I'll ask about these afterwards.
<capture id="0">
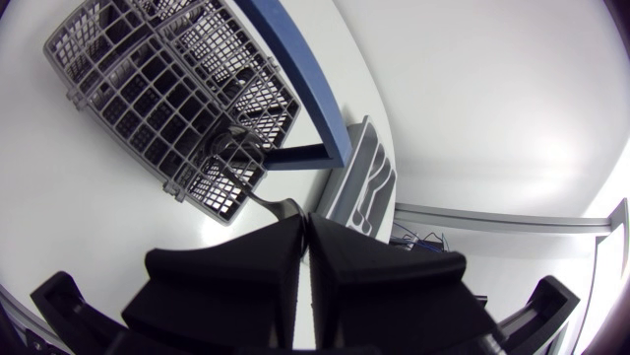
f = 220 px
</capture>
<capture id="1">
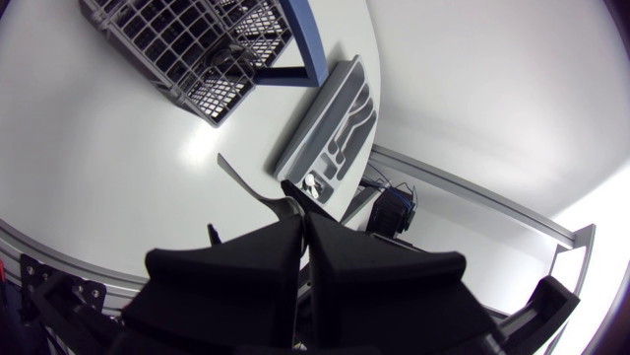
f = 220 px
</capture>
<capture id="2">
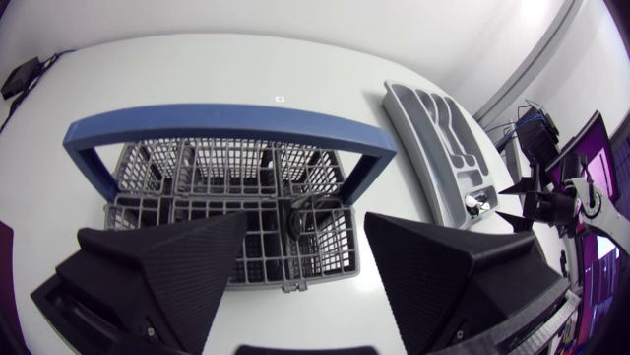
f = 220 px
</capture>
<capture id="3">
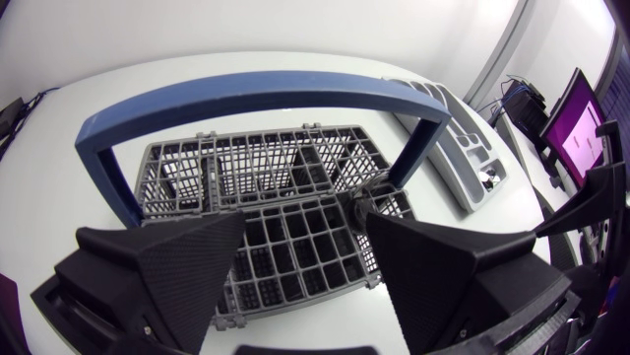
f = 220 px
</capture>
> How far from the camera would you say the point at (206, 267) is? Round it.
0.07 metres.
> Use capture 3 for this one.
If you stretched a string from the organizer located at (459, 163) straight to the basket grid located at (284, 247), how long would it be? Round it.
0.44 metres.
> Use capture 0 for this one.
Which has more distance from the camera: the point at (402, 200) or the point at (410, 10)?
The point at (402, 200).
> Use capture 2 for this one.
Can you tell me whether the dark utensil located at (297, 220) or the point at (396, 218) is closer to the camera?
The point at (396, 218).
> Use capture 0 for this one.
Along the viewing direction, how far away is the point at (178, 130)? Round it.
0.14 metres.
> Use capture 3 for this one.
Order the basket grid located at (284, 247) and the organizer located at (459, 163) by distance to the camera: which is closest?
The basket grid.
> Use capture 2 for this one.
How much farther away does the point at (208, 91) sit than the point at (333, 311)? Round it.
0.14 metres.
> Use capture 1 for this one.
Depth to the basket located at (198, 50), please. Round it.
0.16 metres.
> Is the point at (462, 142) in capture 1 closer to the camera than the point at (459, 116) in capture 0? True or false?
False.
